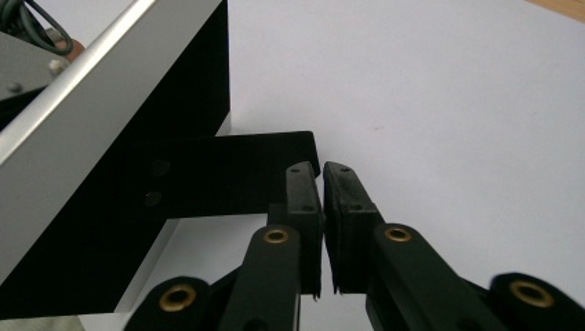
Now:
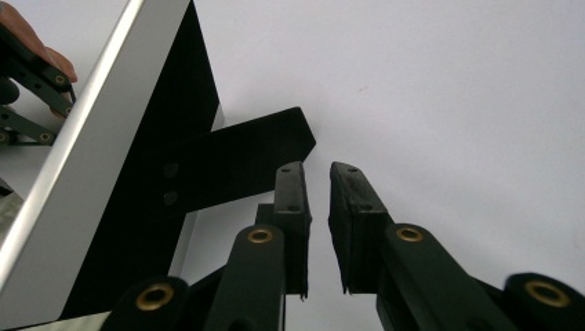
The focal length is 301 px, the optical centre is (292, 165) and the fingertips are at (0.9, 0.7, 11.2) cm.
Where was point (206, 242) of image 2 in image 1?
[182, 254]
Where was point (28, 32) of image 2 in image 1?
out of view
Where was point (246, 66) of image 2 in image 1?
[265, 82]
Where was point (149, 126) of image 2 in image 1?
[147, 116]
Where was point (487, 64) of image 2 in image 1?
[508, 129]
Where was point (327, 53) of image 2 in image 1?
[349, 85]
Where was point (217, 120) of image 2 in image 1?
[223, 127]
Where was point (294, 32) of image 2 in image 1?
[320, 58]
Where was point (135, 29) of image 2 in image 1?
[157, 7]
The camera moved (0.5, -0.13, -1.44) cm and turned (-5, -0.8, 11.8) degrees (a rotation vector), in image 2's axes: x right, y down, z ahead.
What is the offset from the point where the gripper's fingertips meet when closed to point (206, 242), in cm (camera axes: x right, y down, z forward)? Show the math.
Same point in image 1: (182, 254)
Lens distortion: small
Without the rotation = (182, 254) rotated by (5, 0.8, -11.8) degrees = (207, 245)
Disparity in y = 245 − 242 = 3 px, too small to triangulate
Depth ≈ 23.5 cm
Right of the camera = (x − centre x) × depth / focal length = (206 − 292) × 23.5 / 301 = -6.7 cm
Down from the camera = (y − centre y) × depth / focal length = (242 − 165) × 23.5 / 301 = 6.0 cm
From the fingertips = (right, down, depth) − fingertips = (-6.7, 6.0, 23.5) − (0.9, 0.7, 11.2) = (-7.6, 5.3, 12.3) cm
Between the fingers? no
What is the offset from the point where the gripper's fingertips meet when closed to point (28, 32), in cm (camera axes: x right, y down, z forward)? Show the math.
Same point in image 1: out of view, so can't triangulate
Depth ≈ 21.7 cm
Right of the camera ≈ -19.2 cm
Down from the camera ≈ -9.7 cm
From the fingertips = (right, down, depth) − fingertips = (-19.2, -9.7, 21.7) − (0.9, 0.7, 11.2) = (-20.1, -10.4, 10.5) cm
Between the fingers? no
